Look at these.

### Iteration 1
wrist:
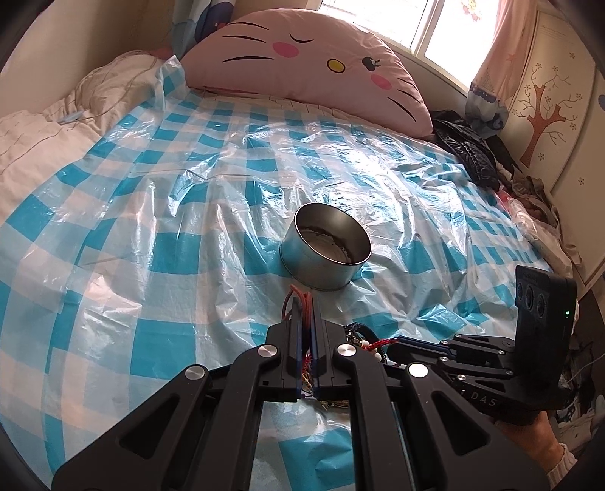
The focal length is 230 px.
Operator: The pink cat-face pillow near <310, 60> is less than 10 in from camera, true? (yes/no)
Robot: no
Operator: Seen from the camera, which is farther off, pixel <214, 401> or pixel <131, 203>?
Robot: pixel <131, 203>
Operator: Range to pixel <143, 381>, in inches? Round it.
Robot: approximately 5 in

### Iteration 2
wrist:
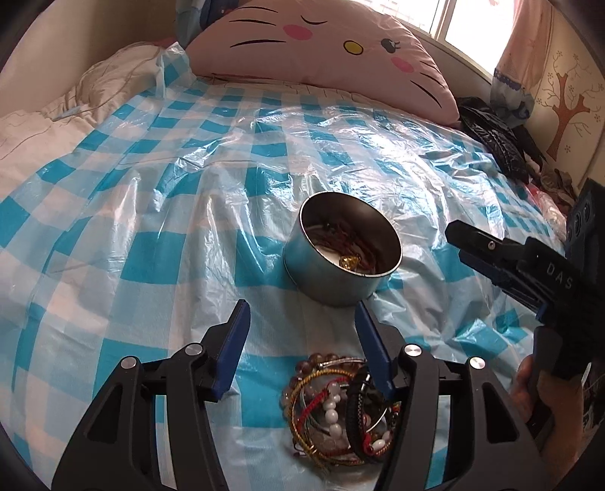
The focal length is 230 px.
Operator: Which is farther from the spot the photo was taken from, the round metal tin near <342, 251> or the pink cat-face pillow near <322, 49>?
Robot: the pink cat-face pillow
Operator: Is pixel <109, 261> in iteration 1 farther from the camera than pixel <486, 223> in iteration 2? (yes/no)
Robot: no
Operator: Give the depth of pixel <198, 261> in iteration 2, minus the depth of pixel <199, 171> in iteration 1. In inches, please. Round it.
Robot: -6 in
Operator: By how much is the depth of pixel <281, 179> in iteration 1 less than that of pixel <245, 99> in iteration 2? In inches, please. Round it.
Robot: 6 in
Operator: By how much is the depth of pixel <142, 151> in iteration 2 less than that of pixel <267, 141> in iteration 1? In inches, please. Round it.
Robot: 9 in
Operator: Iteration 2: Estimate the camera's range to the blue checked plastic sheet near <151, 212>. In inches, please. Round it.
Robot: approximately 8 in
